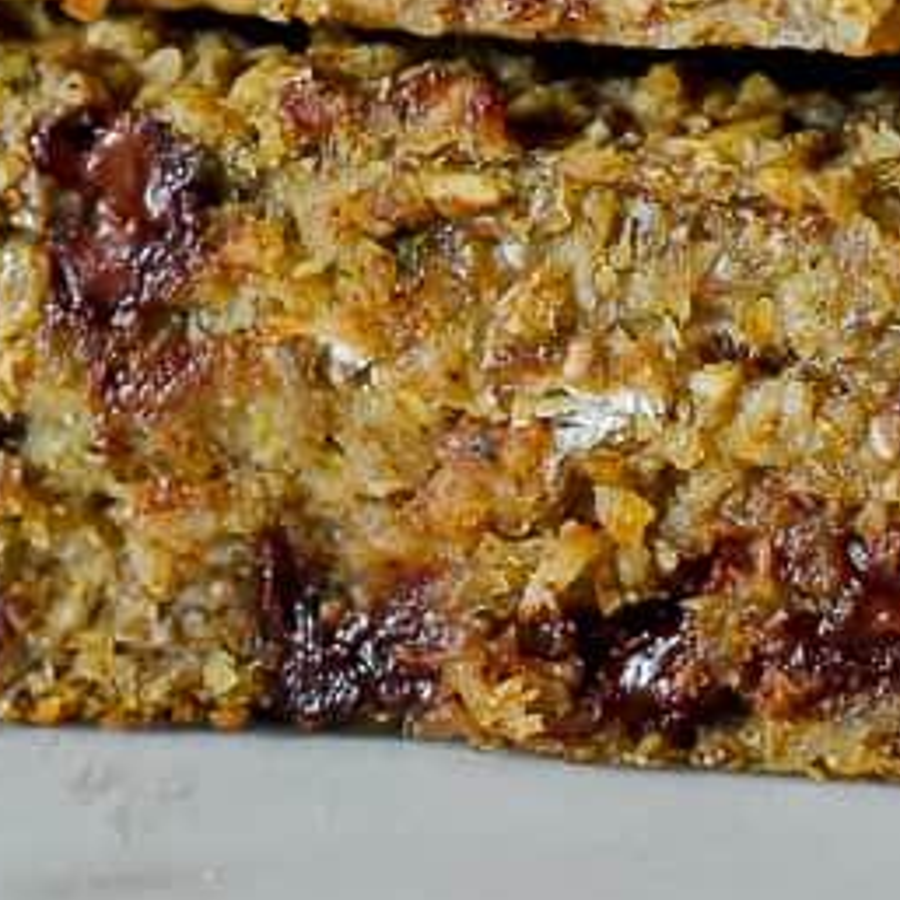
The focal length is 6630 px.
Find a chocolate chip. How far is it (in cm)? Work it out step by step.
Pixel: (127, 246)
Edges: (117, 110), (138, 404)
Span in pixels = sqrt((138 - 117)**2 + (404 - 110)**2) = 295 px
True span ~ 1.4 cm
Depth = focal length * true span / span in pixels = 6630 * 1.4 / 295 = 31.5 cm
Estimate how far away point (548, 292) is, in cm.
31.5
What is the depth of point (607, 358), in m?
0.314
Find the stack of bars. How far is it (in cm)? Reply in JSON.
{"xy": [506, 12], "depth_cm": 31.5}
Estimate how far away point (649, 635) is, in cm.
31.6
